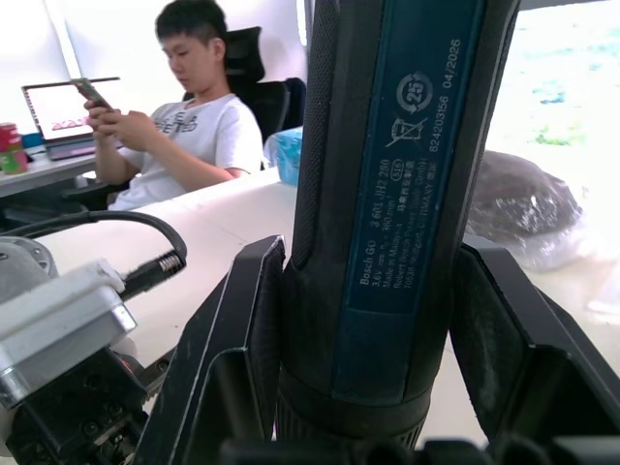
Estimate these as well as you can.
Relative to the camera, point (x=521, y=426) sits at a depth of 61 mm.
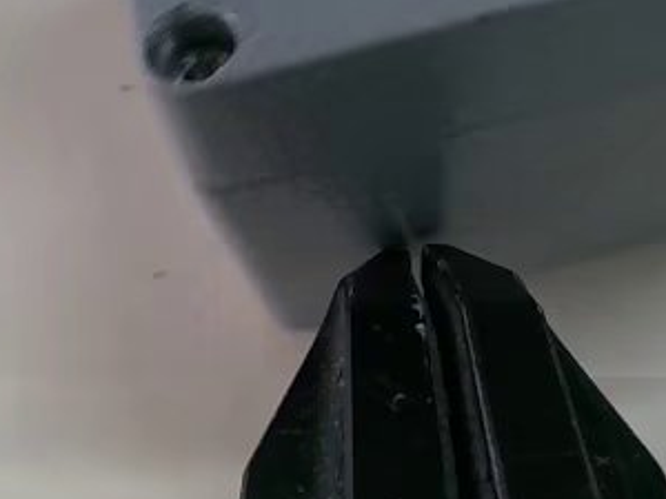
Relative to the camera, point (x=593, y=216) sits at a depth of 104 mm.
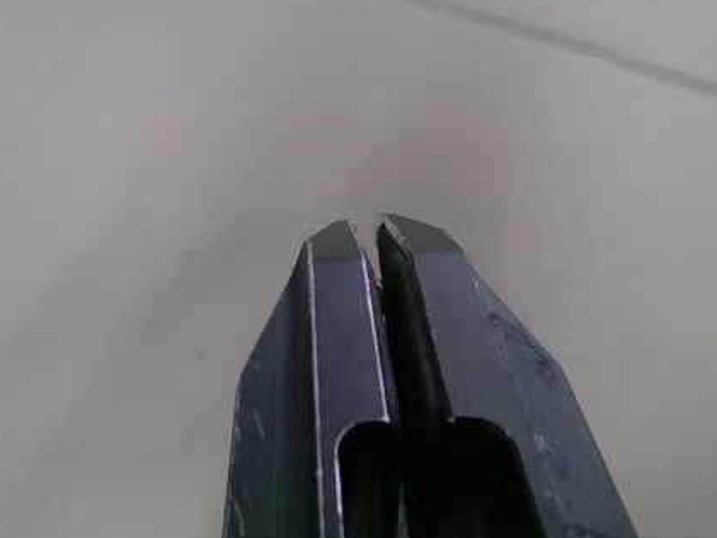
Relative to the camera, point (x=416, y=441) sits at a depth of 66 mm.
